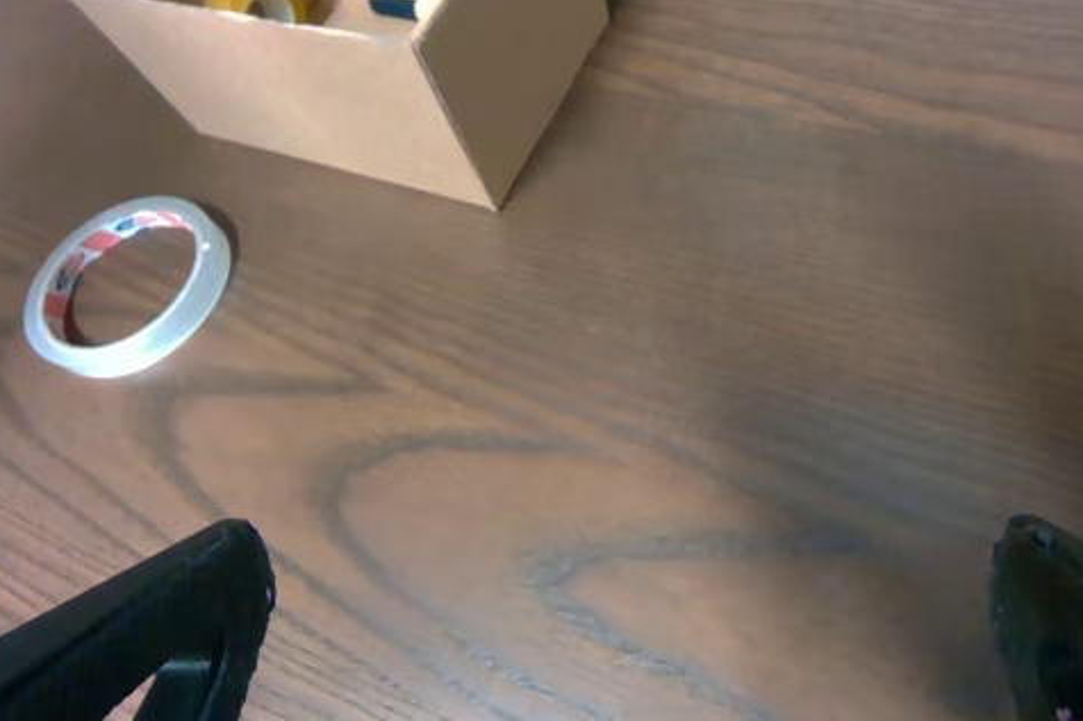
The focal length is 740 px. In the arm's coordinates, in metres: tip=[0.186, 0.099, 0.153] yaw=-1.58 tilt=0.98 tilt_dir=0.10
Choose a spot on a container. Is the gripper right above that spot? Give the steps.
Container: pixel (312, 96)
Spot straight below the gripper: (708, 680)
Error right in the picture: about -0.153 m
Error up in the picture: about 0.219 m
Picture right, in the arm's axes = (cos(yaw), sin(yaw)) = (cos(-1.58), sin(-1.58)) = (-0.009, -1.000)
Picture up, in the arm's axes = (-sin(yaw), cos(yaw)) = (1.000, -0.009)
Move = error right * picture right + error up * picture up = -0.153 * (-0.009, -1.000) + 0.219 * (1.000, -0.009) = (0.220, 0.151) m
New position = tip + move = (0.186, 0.099) + (0.220, 0.151) = (0.406, 0.250) m
Distance to move = sqrt(0.220^2 + 0.151^2) = 0.267 m
Lined up (within 0.02 m)? 0.267 >= 0.02, so no
